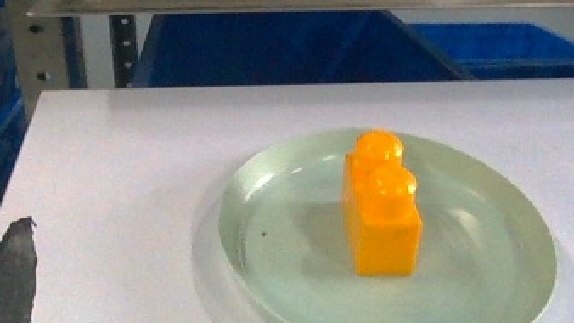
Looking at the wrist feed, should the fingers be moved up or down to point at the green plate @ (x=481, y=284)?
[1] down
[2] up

[1] down

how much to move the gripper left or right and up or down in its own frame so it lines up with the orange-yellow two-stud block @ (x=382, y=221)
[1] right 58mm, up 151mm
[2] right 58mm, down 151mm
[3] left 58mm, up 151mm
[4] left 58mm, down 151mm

[2] right 58mm, down 151mm

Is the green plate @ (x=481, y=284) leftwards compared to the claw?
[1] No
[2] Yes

[1] No

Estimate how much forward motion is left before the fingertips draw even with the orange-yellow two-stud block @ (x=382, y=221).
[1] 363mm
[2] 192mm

[2] 192mm

